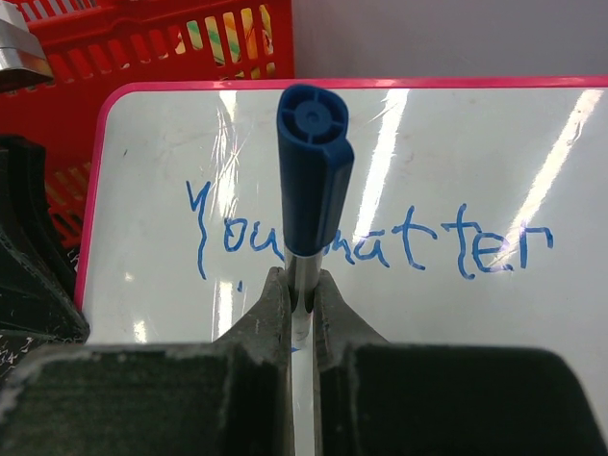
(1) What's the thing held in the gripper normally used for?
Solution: It's a marker, used for writing or drawing on a surface like a whiteboard.
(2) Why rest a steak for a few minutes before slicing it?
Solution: Resting helps the meat hold on to its juices when it's cut.
(3) Work out how far the spot at pixel 463,173 is from the camera's viewpoint. I need it in centimeters. Answer in JSON.
Solution: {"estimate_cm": 19.8}
(4) How far away does the spot at pixel 17,85 sit from the point where this was shot in centimeters? Answer in JSON.
Solution: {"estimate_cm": 19.9}
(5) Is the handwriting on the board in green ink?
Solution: No, the ink is blue.
(6) Which has the larger depth value, the blue-capped marker located at 314,170 or the spot at pixel 215,147? Answer in JSON.
Solution: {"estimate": "spot at pixel 215,147"}
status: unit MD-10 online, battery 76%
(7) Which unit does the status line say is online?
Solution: The unit online is MD-10.
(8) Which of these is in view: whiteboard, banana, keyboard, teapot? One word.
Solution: Whiteboard
